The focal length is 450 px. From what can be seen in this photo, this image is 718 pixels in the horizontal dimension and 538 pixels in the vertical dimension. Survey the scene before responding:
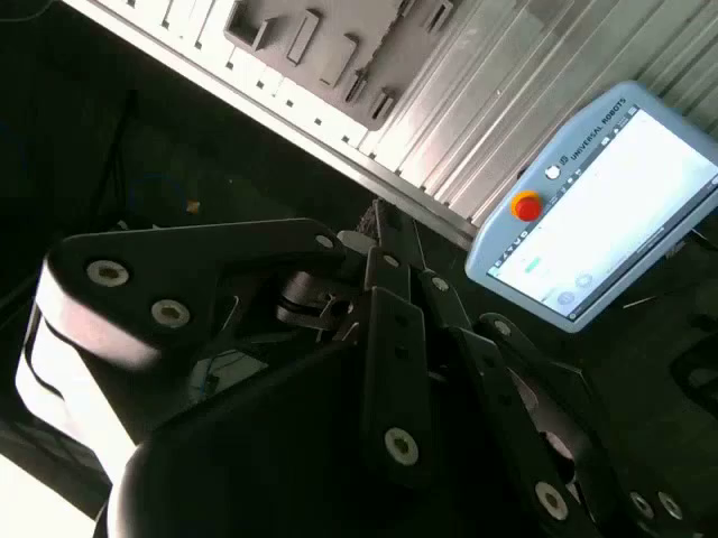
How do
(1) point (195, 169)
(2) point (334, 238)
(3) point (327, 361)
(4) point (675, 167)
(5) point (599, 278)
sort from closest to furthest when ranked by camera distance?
1. (3) point (327, 361)
2. (2) point (334, 238)
3. (4) point (675, 167)
4. (5) point (599, 278)
5. (1) point (195, 169)

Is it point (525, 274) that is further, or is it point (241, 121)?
point (241, 121)

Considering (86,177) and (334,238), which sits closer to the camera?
(334,238)

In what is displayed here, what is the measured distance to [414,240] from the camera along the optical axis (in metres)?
0.156

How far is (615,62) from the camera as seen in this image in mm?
236

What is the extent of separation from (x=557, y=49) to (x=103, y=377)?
256 millimetres

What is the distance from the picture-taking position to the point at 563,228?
292 millimetres

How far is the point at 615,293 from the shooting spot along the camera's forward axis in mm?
318

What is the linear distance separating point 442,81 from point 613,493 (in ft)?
0.694

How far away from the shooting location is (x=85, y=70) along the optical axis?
1039 millimetres

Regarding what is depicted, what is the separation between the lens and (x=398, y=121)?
25.4 cm

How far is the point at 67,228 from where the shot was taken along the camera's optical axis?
1.281 metres

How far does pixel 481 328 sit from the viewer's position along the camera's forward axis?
0.416ft

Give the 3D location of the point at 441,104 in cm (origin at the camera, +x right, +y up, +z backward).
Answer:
(4.7, 9.0, -24.7)

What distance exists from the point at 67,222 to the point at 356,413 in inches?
57.81

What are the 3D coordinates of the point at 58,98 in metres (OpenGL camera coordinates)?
(-0.734, 0.412, -1.080)

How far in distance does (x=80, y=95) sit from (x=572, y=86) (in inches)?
47.00

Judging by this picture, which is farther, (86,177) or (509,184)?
(86,177)

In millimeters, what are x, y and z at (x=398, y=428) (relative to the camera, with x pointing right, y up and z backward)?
(7, -26, -71)

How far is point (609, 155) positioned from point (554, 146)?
3.4 centimetres

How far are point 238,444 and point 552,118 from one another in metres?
0.256

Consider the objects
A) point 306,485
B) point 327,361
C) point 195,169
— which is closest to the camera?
point 306,485

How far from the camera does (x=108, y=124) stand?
1.108 metres
